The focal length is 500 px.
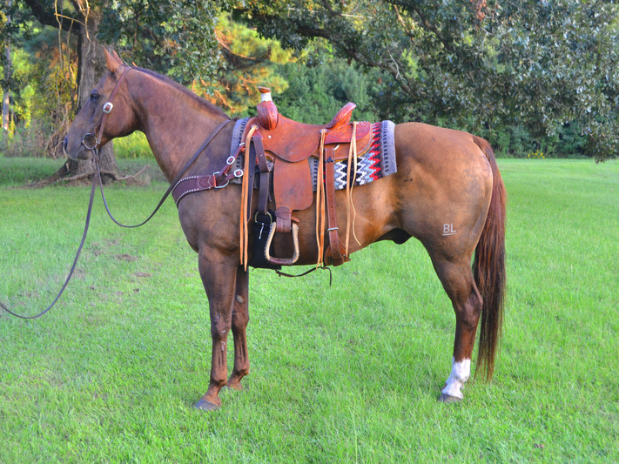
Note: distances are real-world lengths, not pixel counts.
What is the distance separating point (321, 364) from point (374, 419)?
83 cm

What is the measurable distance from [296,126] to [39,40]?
17.0m

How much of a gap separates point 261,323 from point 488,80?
306 inches

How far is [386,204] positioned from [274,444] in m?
1.58

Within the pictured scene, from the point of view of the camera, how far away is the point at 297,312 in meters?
4.84

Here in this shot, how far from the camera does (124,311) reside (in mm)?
4853

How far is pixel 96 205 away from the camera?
414 inches

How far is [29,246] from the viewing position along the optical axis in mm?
6878

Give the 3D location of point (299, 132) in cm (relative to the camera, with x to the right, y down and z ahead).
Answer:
(-6, -65, 324)

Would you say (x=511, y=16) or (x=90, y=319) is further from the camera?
(x=511, y=16)

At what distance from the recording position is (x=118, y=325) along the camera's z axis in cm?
453

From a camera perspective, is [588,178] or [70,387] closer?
[70,387]

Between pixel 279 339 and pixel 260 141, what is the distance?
6.07ft

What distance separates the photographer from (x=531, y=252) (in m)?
6.94

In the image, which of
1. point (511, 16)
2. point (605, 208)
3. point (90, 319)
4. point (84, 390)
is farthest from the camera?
point (605, 208)

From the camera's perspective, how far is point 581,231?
329 inches

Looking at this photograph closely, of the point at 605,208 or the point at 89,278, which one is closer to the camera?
the point at 89,278

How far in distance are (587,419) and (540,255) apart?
14.0ft

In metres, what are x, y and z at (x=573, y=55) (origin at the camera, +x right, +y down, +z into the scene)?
(5.09, -3.41, 9.47)

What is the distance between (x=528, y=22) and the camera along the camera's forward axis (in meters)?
8.84

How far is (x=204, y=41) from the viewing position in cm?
784

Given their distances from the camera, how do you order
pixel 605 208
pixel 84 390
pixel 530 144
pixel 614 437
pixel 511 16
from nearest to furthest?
1. pixel 614 437
2. pixel 84 390
3. pixel 511 16
4. pixel 605 208
5. pixel 530 144

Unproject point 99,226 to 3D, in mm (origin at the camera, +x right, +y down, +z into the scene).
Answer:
(-3471, -86, 8312)
